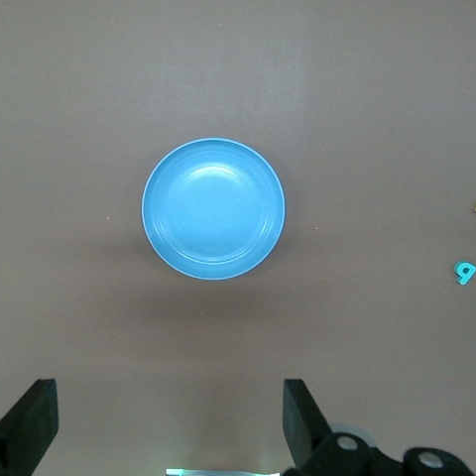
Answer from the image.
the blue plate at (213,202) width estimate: 194 mm
